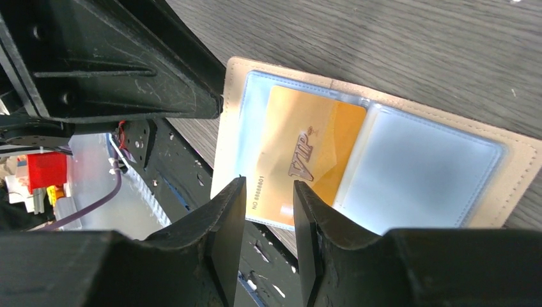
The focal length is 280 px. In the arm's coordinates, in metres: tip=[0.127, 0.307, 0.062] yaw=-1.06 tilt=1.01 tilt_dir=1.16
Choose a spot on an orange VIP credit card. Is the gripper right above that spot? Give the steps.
Orange VIP credit card: at (300, 150)
Spot straight below the gripper: (318, 172)
Gap right in the picture ≈ 0.000 m
Gap up in the picture ≈ 0.016 m
Picture right, in the arm's axes = (cos(yaw), sin(yaw)) = (cos(-1.06), sin(-1.06)) = (0.489, -0.872)
Picture up, in the arm's axes = (-sin(yaw), cos(yaw)) = (0.872, 0.489)
Move = gap right × picture right + gap up × picture up = 0.000 × (0.489, -0.872) + 0.016 × (0.872, 0.489) = (0.014, 0.008) m
Target = tip + move = (0.127, 0.307) + (0.014, 0.008) = (0.141, 0.315) m
Distance to move = √(0.014² + 0.008²) = 0.016 m
Lined up (within 0.02 m)? 0.016 < 0.02, so yes
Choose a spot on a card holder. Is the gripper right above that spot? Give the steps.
Card holder: at (519, 160)
Spot straight below the gripper: (318, 172)
Gap right in the picture ≈ 0.099 m
Gap up in the picture ≈ 0.020 m
Picture right, in the arm's axes = (cos(yaw), sin(yaw)) = (cos(-1.06), sin(-1.06)) = (0.489, -0.872)
Picture up, in the arm's axes = (-sin(yaw), cos(yaw)) = (0.872, 0.489)
Move = gap right × picture right + gap up × picture up = 0.099 × (0.489, -0.872) + 0.020 × (0.872, 0.489) = (0.066, -0.077) m
Target = tip + move = (0.127, 0.307) + (0.066, -0.077) = (0.193, 0.230) m
Distance to move = √(0.066² + (-0.077)²) = 0.101 m
Lined up (within 0.02 m)? 0.101 ≥ 0.02, so no
